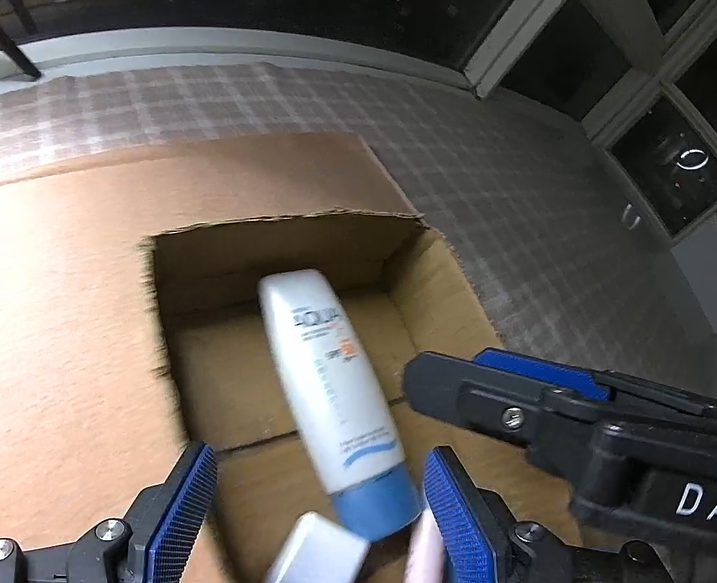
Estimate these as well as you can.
Which is nearest the camera out of pixel column 386, row 146 and pixel column 20, row 212?
A. pixel column 20, row 212
B. pixel column 386, row 146
A.
distance from camera to pixel column 261, row 79?
A. 5 inches
B. 9 inches
C. 16 inches
C.
camera to pixel column 256, row 85 distance pls
A. 25 inches
B. 15 inches
B.
Estimate depth: pixel column 321, row 79.
A. 3 inches
B. 18 inches
C. 6 inches
D. 10 inches
B.
Pixel column 104, row 93 closer than 5.7 inches to the lens?
A. No
B. Yes
A.
What distance separates pixel column 29, row 458 from the camera?
A. 6 inches
B. 11 inches
A.
Please give distance of pixel column 104, row 93 from pixel column 20, row 212.
A. 13 inches
B. 6 inches
C. 28 inches
B.
